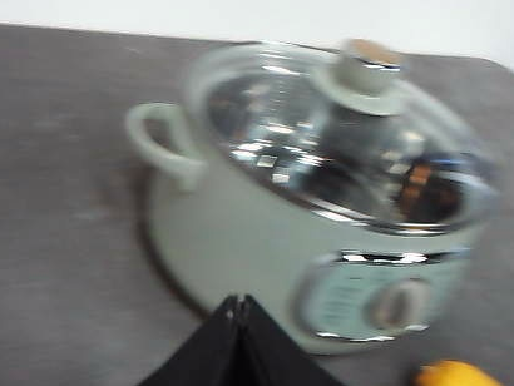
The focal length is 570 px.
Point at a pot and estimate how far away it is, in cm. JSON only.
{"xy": [258, 187], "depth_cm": 33.4}
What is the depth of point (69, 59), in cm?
67.0
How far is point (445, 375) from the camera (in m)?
0.40
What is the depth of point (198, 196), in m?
0.37
